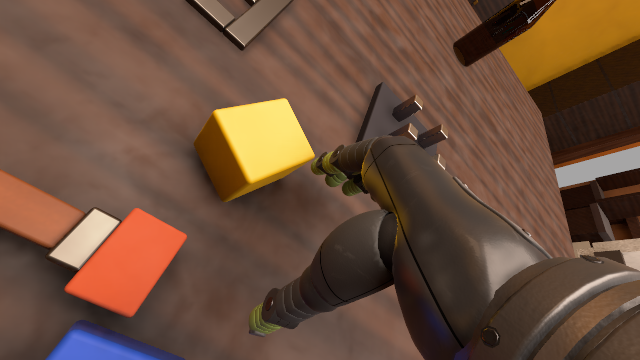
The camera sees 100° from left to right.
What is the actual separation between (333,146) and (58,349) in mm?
241

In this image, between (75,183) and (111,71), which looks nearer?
(75,183)

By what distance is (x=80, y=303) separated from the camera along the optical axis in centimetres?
13.8

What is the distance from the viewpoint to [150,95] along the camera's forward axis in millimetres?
190

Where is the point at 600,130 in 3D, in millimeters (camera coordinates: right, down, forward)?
(3172, -560, 3069)

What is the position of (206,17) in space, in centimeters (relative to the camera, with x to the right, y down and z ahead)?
(-9.9, -14.2, 23.6)

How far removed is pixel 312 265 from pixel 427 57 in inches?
21.49

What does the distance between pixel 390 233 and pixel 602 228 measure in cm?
388.8

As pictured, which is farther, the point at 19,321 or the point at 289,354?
the point at 289,354

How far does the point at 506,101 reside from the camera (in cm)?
82.0

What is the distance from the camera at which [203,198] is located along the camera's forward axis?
0.191m

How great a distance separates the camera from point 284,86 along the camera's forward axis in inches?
10.72

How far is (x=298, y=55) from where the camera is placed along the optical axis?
300mm

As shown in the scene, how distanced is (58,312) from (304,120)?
8.66 inches

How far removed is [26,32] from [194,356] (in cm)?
21.4

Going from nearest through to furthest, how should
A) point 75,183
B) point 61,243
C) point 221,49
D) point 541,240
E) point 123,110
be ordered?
point 61,243 → point 75,183 → point 123,110 → point 221,49 → point 541,240

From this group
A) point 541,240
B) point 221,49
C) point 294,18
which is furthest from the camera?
point 541,240

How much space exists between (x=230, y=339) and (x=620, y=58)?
4472 mm

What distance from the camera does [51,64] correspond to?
0.161 m

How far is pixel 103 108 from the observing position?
6.71 inches

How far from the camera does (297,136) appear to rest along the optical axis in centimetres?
19.5

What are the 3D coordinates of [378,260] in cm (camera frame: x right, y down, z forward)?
(2.0, 2.8, 9.5)

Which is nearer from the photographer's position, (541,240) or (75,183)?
(75,183)
